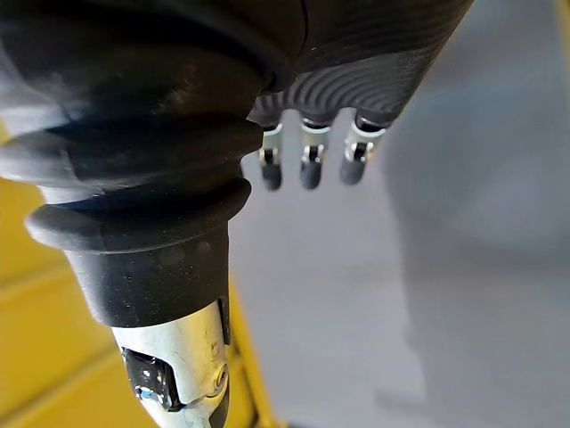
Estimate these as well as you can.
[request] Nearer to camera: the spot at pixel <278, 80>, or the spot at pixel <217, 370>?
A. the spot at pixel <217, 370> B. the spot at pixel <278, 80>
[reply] B
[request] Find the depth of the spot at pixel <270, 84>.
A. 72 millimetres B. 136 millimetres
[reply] A
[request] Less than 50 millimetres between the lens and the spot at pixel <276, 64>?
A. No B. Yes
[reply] A
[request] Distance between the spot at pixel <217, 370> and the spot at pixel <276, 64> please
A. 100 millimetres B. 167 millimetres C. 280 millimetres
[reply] A
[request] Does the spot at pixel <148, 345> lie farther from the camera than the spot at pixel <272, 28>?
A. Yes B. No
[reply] A
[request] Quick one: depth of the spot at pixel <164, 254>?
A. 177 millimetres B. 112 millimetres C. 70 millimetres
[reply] C
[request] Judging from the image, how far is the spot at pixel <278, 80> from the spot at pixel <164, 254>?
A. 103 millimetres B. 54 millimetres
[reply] B
